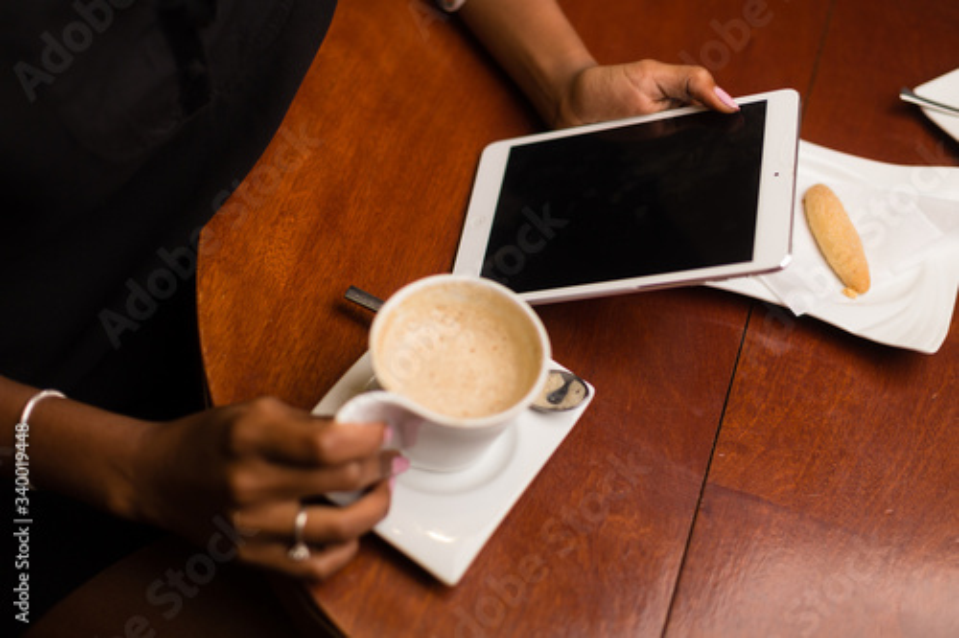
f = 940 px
**What does the white coffee cup at (451, 368) measure across?**
9.4 cm.

**is the white saucer at (461, 495) thinner than 7.3 cm across
(yes/no)**
No.

**Length of the white tablet at (637, 202)?**
20.2 cm.

**What is the real-world size of the oval biscuit at (837, 238) at its longest?**
7.4 cm.

**In the real world, how wide is the oval biscuit at (837, 238)?**
2.4 cm.

